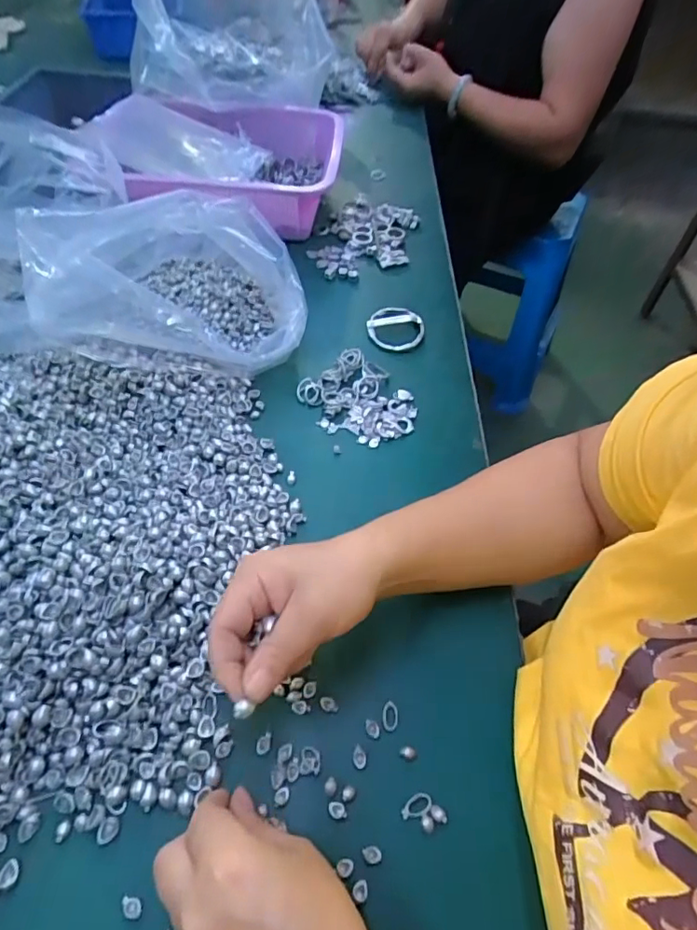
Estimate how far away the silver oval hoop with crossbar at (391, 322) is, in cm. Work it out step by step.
Edge pixels: (366, 329), (425, 329)
Actual span ~ 6.0 cm
Span in pixels = 425 - 366 = 59 px
Focal length ~ 530 px
Depth = focal length * actual span / span in pixels = 530 * 6.0 / 59 = 53.9 cm
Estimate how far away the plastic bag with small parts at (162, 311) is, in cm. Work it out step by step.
Edge pixels: (19, 261), (304, 291)
Actual span ~ 25.8 cm
Span in pixels = sqrt((304 - 19)**2 + (291 - 261)**2) = 287 px
Depth = focal length * actual span / span in pixels = 530 * 25.8 / 287 = 47.6 cm
